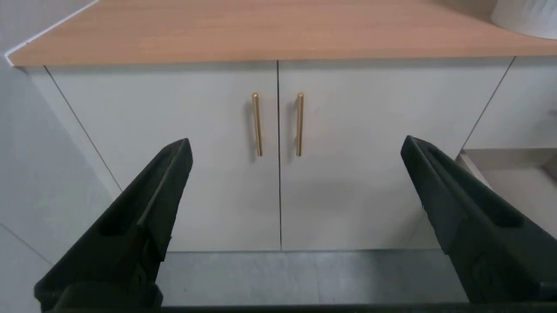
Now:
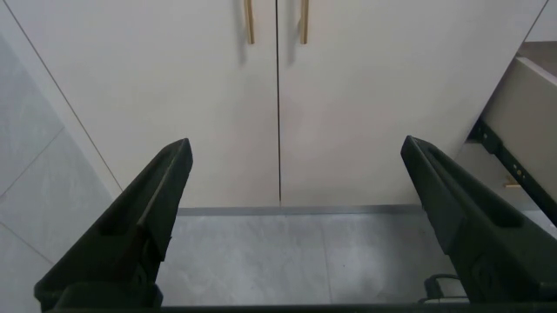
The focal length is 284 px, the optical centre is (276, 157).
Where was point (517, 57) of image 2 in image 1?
[461, 153]
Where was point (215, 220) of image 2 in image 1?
[226, 256]
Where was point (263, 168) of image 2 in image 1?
[267, 224]
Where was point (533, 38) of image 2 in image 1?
[470, 147]
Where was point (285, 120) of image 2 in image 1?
[284, 194]
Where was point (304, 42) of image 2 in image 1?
[299, 154]
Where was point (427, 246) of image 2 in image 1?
[403, 281]
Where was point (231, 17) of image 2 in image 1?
[245, 136]
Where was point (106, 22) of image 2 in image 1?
[153, 137]
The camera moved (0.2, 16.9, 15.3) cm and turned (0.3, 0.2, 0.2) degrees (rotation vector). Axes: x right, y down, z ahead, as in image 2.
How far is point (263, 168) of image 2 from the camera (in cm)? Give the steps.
Same point in image 1: (267, 224)
Lens distortion: small
With the camera's turn undone = (267, 224) rotated by (-0.3, -0.2, -0.2) degrees = (266, 226)
Shift in y = 226 − 168 = 58 px
Pixels from centre = 226 − 157 = 69 px
Depth = (focal length × move down − pixels from centre × move ahead) ÷ shift = (284 × 16.9 − 69 × 15.3) ÷ 58 = (4799.6 − 1055.7) ÷ 58 = 3743.9 ÷ 58 = 64.5 cm
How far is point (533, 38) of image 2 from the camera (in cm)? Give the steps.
Same point in image 1: (470, 147)
Lens distortion: small
With the camera's turn undone = (470, 147) rotated by (-0.3, -0.2, -0.2) degrees = (468, 148)
Shift in y = 148 − 38 = 110 px
Pixels from centre = 148 − 157 = -9 px
Depth = (focal length × move down − pixels from centre × move ahead) ÷ shift = (284 × 16.9 − (-9) × 15.3) ÷ 110 = (4799.6 − (-137.7)) ÷ 110 = 4937.3 ÷ 110 = 44.9 cm
